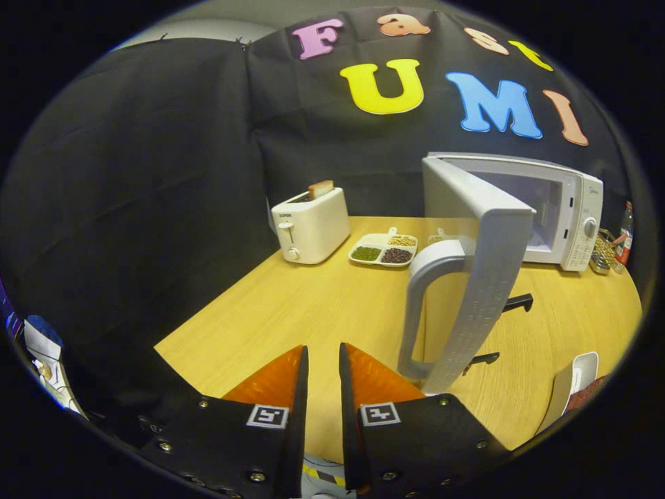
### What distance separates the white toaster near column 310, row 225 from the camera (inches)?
The depth is 19.3 in.

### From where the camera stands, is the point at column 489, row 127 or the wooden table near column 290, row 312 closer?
The wooden table near column 290, row 312 is nearer.

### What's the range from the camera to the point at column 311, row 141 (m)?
It's about 0.794 m away.

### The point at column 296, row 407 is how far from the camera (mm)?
It's 70 mm away.

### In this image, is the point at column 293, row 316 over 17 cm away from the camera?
yes

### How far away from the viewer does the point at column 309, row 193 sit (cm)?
I'd say 55.5 cm.

